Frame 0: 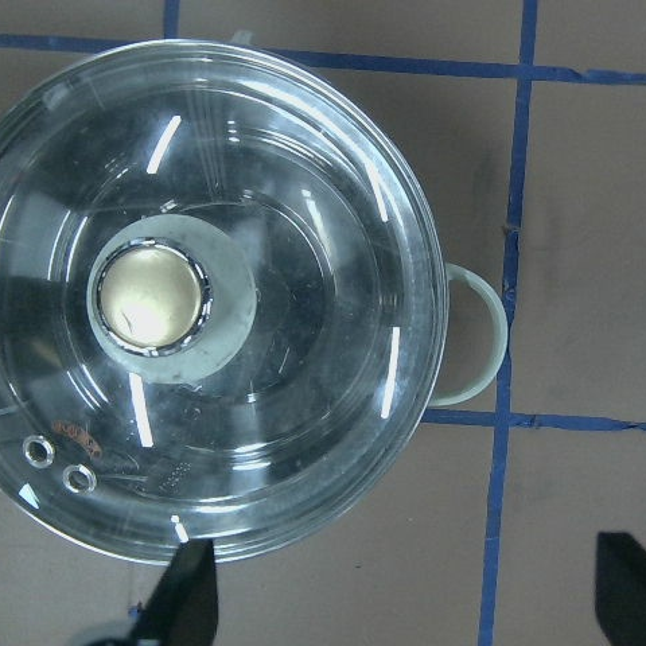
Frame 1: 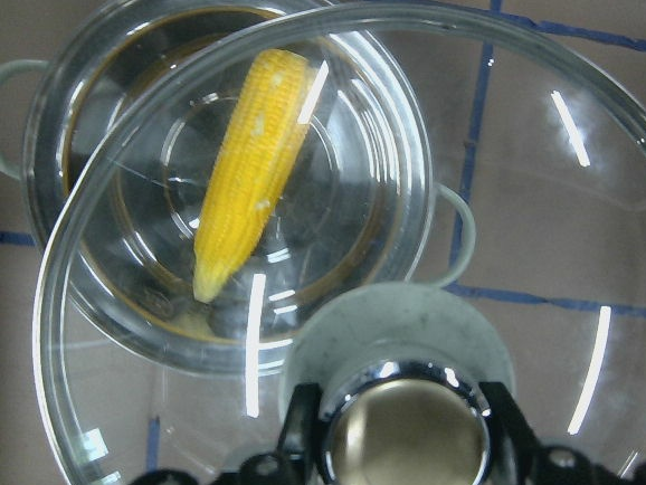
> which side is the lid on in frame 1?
right
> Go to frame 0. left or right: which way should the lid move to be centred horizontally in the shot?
right
